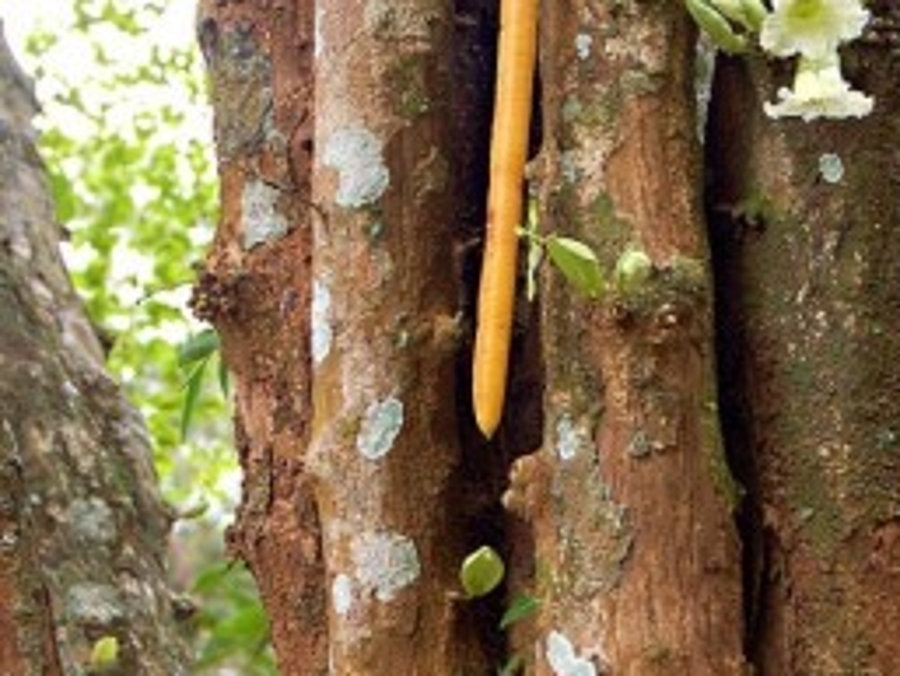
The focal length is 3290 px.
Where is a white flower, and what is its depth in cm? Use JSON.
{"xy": [814, 19], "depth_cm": 194.1}
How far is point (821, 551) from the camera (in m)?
1.92
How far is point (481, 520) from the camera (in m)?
1.99
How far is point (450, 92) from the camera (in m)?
2.01
